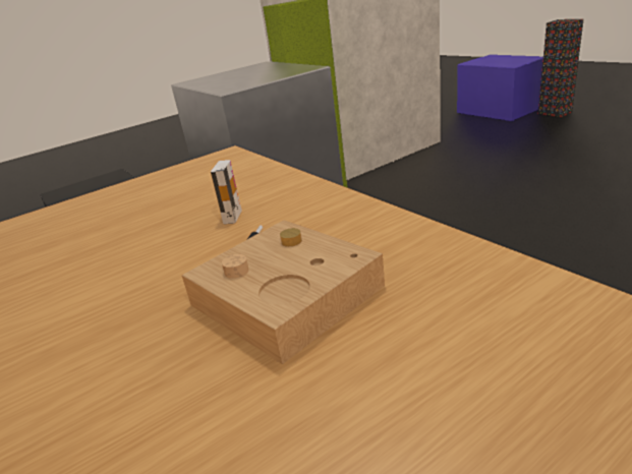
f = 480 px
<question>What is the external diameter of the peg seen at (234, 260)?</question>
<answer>approx. 1.8 cm</answer>
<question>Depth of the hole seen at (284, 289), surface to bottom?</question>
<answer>approx. 0.3 cm</answer>
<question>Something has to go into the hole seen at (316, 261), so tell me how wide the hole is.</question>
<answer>approx. 1.0 cm</answer>
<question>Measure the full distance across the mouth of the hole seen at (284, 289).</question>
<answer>approx. 3.5 cm</answer>
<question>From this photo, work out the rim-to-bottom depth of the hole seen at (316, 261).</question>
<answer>approx. 0.4 cm</answer>
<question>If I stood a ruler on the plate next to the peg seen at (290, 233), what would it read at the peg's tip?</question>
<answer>approx. 0.8 cm</answer>
